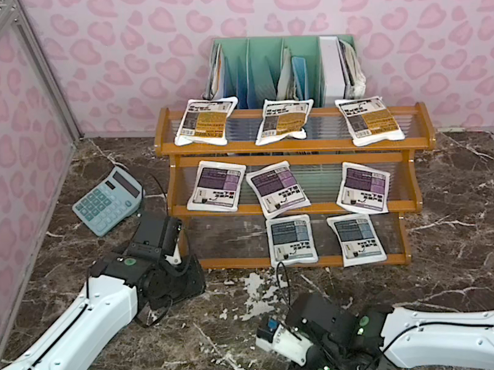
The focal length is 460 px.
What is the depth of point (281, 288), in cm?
95.1
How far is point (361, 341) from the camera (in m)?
0.62
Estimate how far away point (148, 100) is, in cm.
118.8
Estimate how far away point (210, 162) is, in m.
0.96
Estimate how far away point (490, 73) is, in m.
1.14
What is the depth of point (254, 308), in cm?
92.5
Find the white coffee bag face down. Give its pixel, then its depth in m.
(206, 120), 0.819 m
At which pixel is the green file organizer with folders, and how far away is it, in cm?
(325, 71), 98.0 cm
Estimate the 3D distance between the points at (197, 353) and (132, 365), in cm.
12.1
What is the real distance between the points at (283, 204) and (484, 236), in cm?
48.9
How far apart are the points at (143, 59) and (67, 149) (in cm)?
35.5
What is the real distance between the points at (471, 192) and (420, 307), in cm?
34.2
